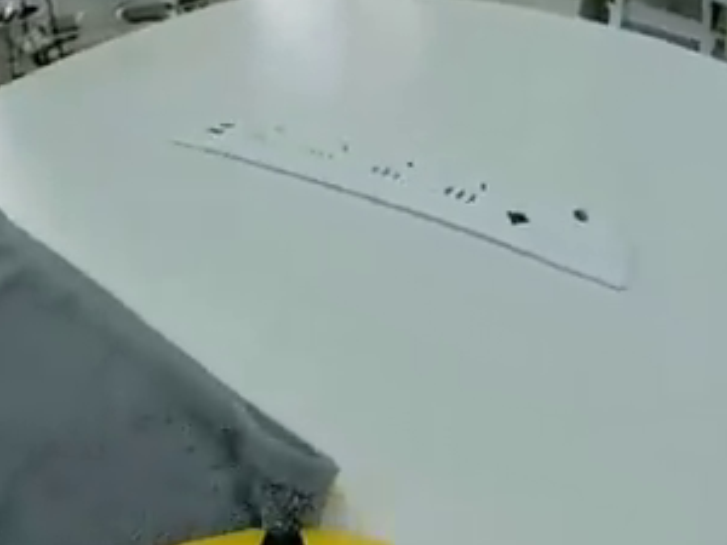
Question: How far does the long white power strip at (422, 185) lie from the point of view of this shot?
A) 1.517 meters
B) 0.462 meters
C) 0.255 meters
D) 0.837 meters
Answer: C

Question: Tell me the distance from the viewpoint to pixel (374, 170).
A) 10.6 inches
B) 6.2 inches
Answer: A

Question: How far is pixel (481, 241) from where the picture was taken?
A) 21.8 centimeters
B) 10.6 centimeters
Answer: A

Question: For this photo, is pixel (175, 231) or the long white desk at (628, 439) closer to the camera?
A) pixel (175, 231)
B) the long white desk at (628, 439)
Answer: B

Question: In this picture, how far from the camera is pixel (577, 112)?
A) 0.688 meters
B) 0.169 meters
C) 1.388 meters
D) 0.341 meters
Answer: D

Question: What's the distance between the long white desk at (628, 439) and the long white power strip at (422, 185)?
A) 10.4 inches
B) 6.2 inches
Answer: B

